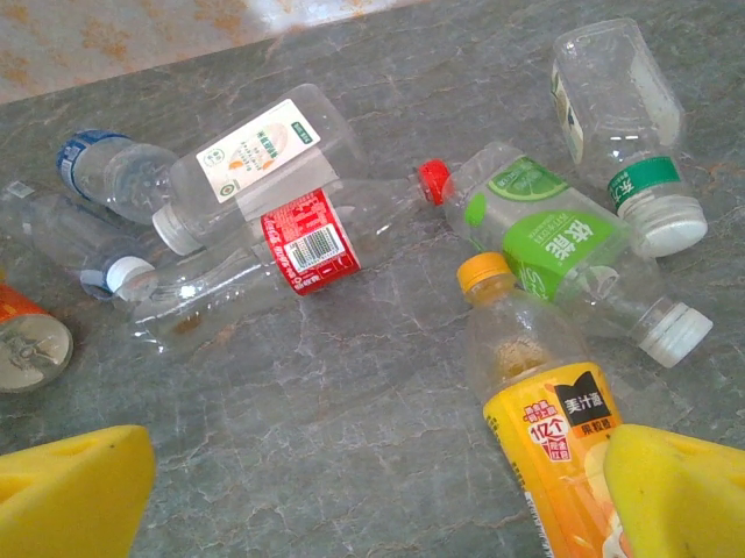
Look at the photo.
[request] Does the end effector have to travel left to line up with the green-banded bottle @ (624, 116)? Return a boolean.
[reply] False
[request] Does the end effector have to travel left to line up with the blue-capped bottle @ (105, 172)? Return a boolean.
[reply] True
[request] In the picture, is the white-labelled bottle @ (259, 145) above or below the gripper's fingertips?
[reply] Above
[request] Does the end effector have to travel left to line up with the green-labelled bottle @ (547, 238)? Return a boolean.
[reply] False
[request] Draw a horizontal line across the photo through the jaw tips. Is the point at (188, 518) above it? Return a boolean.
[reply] False
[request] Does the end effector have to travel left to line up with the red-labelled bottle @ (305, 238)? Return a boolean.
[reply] True
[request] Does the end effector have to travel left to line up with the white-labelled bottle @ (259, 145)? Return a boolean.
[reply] True
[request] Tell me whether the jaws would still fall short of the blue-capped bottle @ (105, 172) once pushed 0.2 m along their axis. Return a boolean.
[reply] True
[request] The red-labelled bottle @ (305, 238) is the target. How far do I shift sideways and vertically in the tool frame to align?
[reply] 0.045 m left, 0.031 m down
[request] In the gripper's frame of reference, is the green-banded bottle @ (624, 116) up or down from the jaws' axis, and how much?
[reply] 0.039 m up
